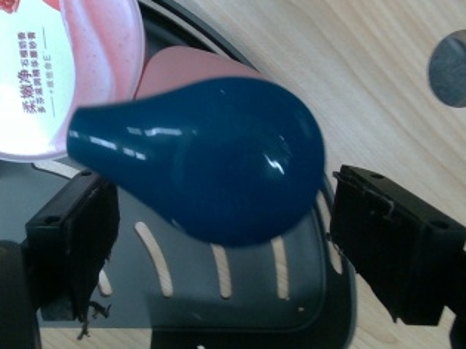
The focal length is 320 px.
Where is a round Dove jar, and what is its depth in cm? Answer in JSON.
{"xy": [21, 67], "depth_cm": 12.7}
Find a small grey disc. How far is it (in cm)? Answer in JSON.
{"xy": [462, 58], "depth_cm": 21.7}
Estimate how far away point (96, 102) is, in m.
0.13
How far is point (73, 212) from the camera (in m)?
0.07
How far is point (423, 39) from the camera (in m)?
0.21
